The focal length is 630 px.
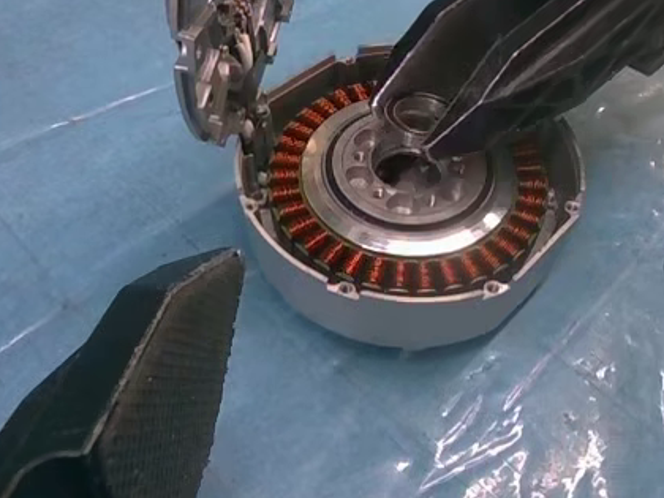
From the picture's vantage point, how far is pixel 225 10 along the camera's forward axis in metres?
0.142

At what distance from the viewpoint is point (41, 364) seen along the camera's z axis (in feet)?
0.541

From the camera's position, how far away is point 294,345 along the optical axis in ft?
0.542

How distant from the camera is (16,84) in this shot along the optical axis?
0.763 ft

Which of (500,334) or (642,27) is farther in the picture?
(500,334)

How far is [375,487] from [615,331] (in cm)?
7.6

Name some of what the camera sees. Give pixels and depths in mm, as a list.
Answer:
- housing (416,198): 163 mm

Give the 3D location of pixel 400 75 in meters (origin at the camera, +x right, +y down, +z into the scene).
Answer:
(0.019, -0.048, 0.168)

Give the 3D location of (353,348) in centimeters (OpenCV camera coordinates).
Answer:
(0.6, 2.6, 16.5)

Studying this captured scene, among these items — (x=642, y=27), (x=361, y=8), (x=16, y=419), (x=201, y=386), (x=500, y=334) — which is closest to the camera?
(x=16, y=419)

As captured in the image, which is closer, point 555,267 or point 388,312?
point 388,312

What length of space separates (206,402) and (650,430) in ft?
0.373

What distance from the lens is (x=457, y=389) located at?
15.6 cm

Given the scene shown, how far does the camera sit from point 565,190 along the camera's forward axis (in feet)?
0.545

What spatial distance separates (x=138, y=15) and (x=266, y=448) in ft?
0.626

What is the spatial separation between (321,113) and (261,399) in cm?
8.4

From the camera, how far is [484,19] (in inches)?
6.68

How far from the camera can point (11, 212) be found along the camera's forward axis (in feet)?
0.641
